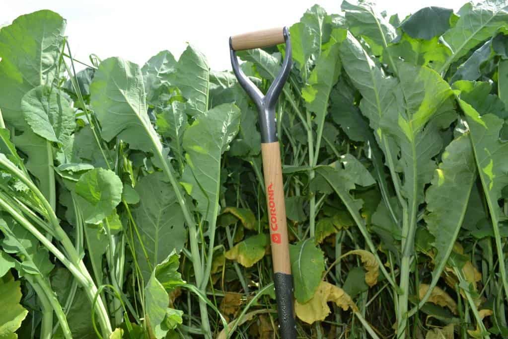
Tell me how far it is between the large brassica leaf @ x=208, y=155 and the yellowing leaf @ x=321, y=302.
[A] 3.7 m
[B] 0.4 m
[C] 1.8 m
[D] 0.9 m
[B]
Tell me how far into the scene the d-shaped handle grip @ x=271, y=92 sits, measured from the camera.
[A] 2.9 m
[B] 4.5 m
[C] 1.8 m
[C]
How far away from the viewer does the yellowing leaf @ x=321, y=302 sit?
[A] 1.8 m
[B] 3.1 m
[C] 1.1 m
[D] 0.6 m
[A]
